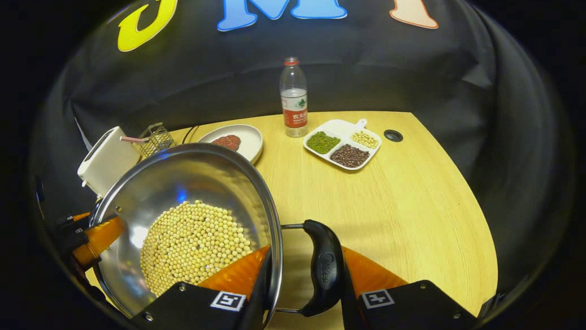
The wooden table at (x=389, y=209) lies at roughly 11.1 in from the camera.
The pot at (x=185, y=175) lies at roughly 8.2 in from the camera.
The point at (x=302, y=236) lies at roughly 10.6 in from the camera.
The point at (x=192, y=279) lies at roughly 5.4 in from the camera.
